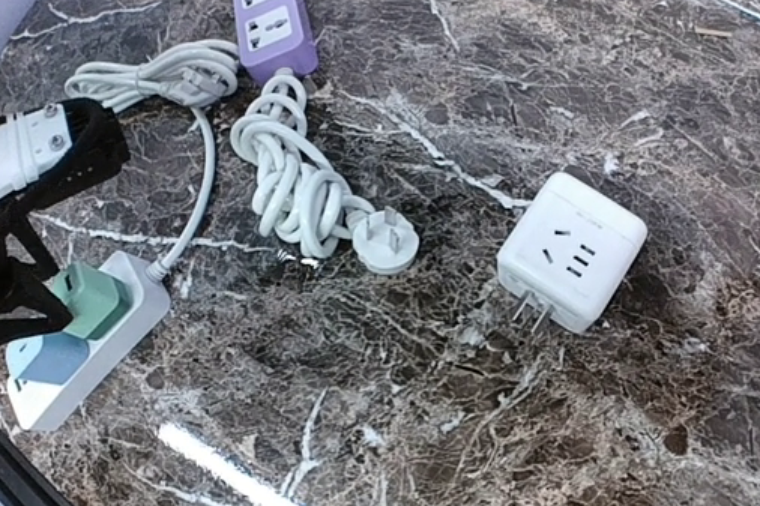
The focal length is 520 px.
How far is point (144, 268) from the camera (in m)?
0.322
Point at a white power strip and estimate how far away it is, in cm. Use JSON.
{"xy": [44, 406], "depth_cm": 30.4}
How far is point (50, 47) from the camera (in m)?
0.418
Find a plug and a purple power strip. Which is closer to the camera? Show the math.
Plug: at (574, 243), depth ≈ 23.2 cm
Purple power strip: at (274, 33), depth ≈ 31.6 cm
Compare the depths: 23.2 < 31.6
Closer: plug
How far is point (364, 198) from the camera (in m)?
0.316
